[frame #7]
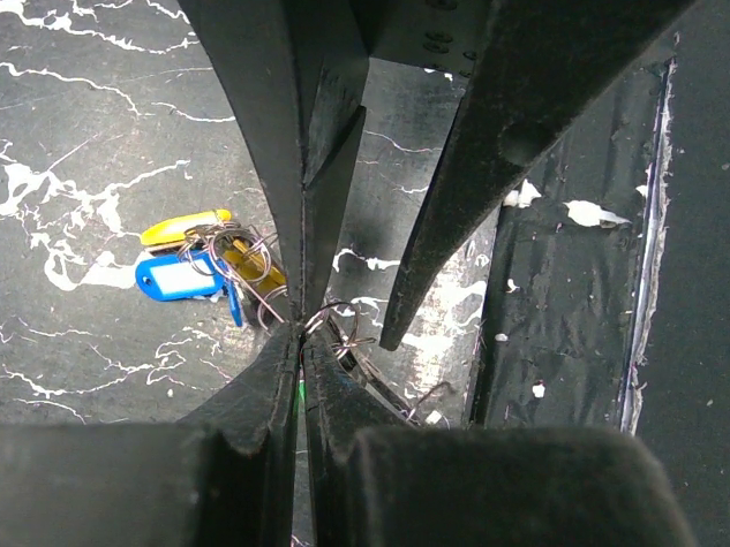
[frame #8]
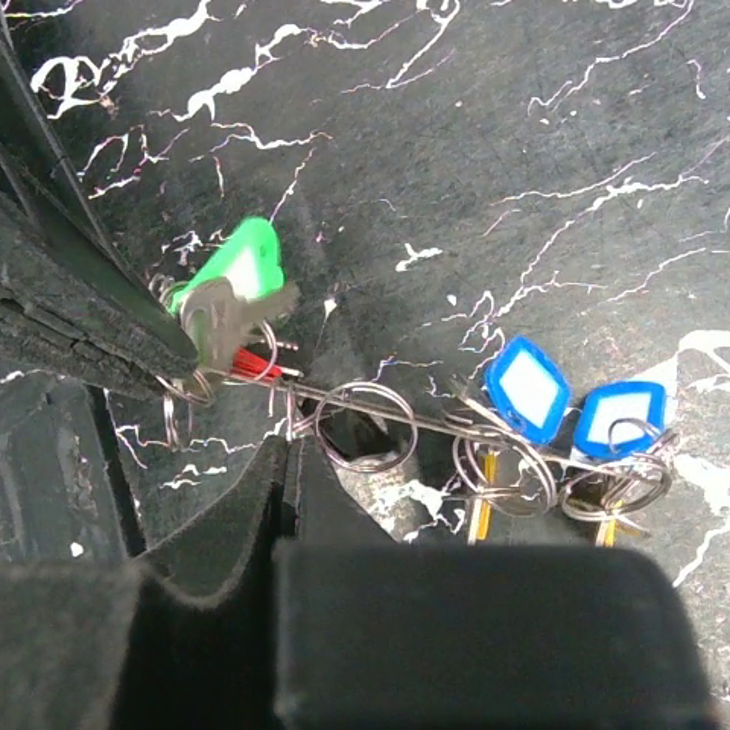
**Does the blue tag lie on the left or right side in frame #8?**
right

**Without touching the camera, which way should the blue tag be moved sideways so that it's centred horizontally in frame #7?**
right

